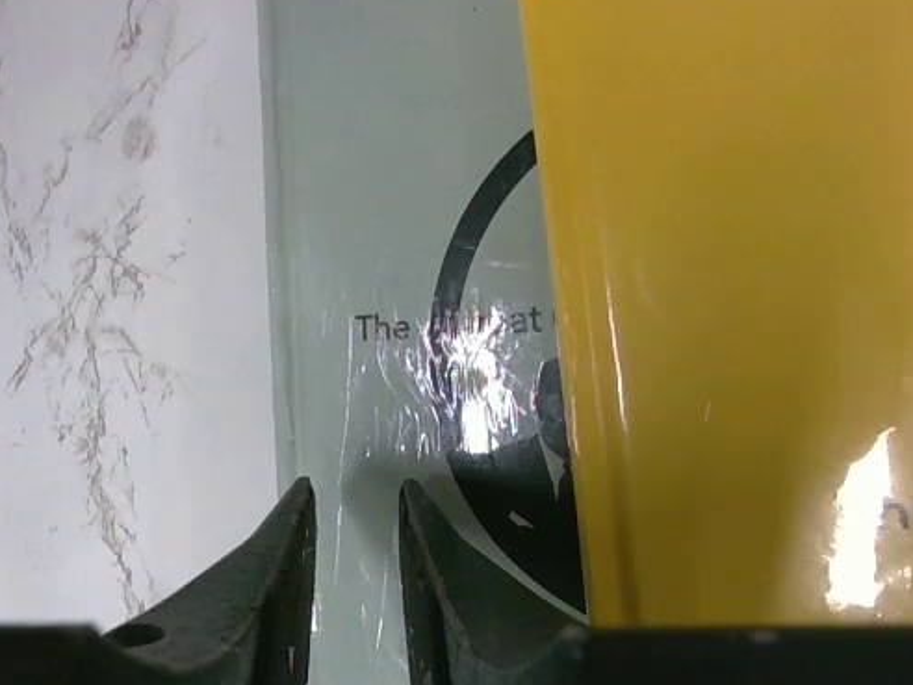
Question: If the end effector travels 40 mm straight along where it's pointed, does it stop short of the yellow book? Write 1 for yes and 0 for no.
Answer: 0

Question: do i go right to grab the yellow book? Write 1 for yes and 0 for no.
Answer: 1

